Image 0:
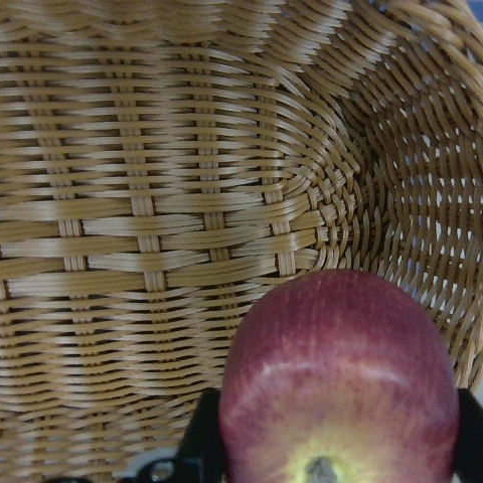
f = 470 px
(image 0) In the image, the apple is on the right.
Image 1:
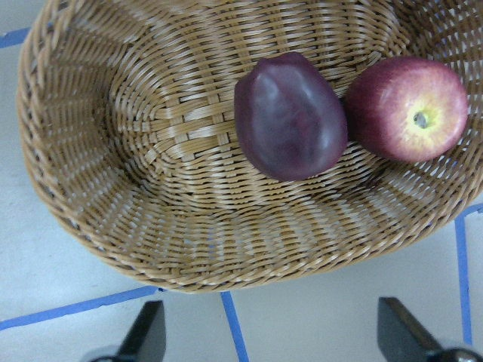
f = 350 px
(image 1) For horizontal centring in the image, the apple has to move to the left.
